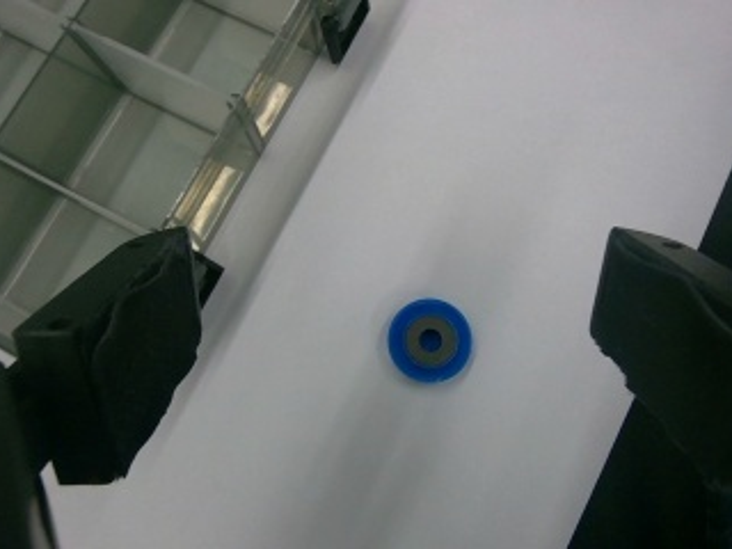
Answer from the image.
### From the camera's point of view, is the spot at x=3, y=218 more than 8.5 cm away? Return JSON.
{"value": true}

### Which is nearer to us in this shot, the spot at x=51, y=383 or the spot at x=616, y=177? Return JSON.
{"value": "spot at x=51, y=383"}

### Work out whether the spot at x=529, y=104 or the spot at x=364, y=518 is the more distant one. Return JSON.
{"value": "spot at x=529, y=104"}

### What distance separates the spot at x=362, y=488 from the camera? Report lengths in centimetres. Round it. Return JSON.
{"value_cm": 17}

### Next, the distance between the spot at x=616, y=177 and the spot at x=3, y=218. Report lengths in centimetres. Round it. Return JSON.
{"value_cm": 23}

### Distance of the spot at x=328, y=78 from the lens? Report lengths in centimetres. Round it. Return JSON.
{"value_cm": 20}

### What is the distance between the spot at x=364, y=518 and the spot at x=529, y=104, measured point to point? Report lengths in centimetres. Round it. Return JSON.
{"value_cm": 17}

